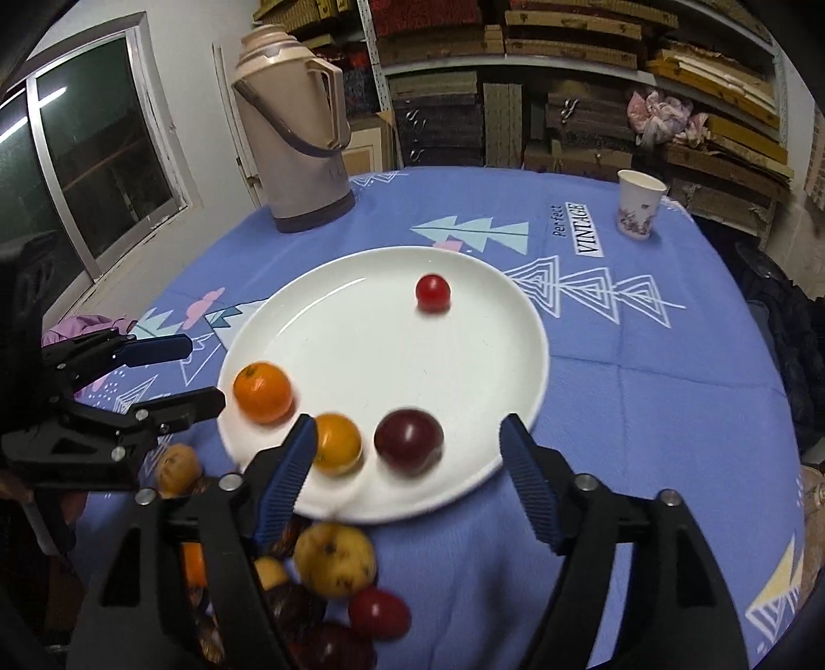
Input: Give the depth of the paper cup relative to the camera.
A. 30.1 cm
B. 7.1 cm
C. 62.0 cm
D. 14.6 cm
Output: A
Input: What's the dark plum's width?
A. 3.8 cm
B. 1.6 cm
C. 1.1 cm
D. 2.5 cm
Output: A
Input: What's the range from the camera to the tall beige thermos?
A. 21.1 cm
B. 38.1 cm
Output: B
Input: For this photo, is the orange mandarin or the small orange fruit closer to the camera?
A. the orange mandarin
B. the small orange fruit
Output: B
Input: What's the grasp width for the red cherry tomato?
A. 2.0 cm
B. 3.1 cm
Output: B
Input: dist the paper cup at pixel (x=640, y=204) to the red cherry tomato at pixel (x=433, y=292)?
A. 64.3 cm
B. 15.1 cm
C. 31.2 cm
Output: C
